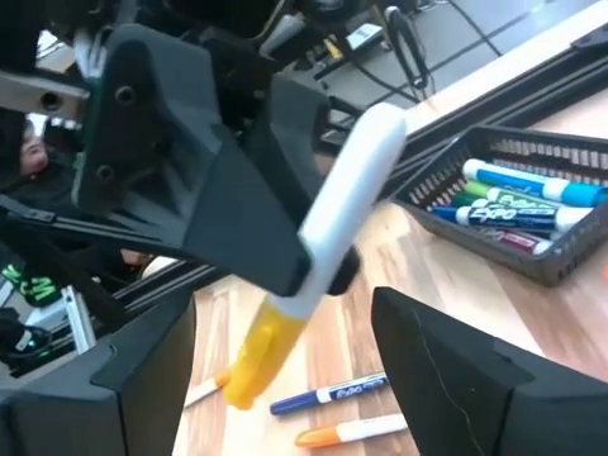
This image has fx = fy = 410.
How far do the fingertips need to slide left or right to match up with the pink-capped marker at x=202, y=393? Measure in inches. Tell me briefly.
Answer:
2 inches left, approximately.
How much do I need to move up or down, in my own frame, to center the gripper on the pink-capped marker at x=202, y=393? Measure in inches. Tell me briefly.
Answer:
Jog 10 inches down.
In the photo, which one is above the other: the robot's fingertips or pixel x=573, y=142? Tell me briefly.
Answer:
Pixel x=573, y=142 appears above the robot's fingertips in the photo.
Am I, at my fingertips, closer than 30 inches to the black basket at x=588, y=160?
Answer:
yes
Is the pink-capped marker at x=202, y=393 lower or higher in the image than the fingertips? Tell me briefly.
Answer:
In the image, the pink-capped marker at x=202, y=393 appears lower than the fingertips.
